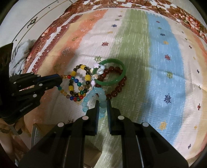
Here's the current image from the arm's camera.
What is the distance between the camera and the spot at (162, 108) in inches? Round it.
5 inches.
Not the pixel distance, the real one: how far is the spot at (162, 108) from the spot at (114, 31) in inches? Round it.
11 inches.
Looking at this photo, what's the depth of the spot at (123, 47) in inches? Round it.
8 inches.
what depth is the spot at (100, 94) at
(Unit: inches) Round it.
5 inches.
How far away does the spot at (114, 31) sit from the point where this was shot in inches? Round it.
9 inches.
